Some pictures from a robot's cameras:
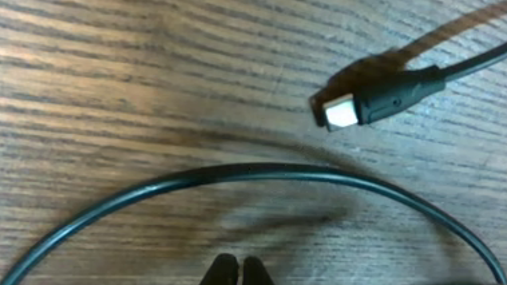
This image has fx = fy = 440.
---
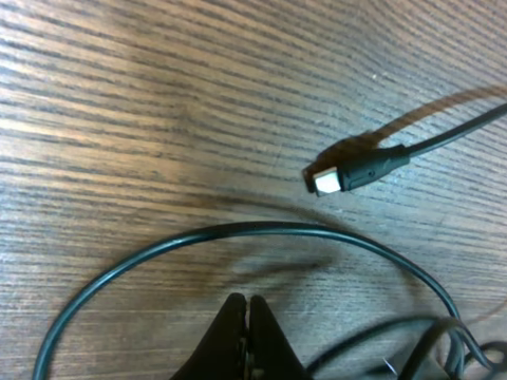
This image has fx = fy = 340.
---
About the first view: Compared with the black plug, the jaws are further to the left in the image.
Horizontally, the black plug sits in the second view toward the right.
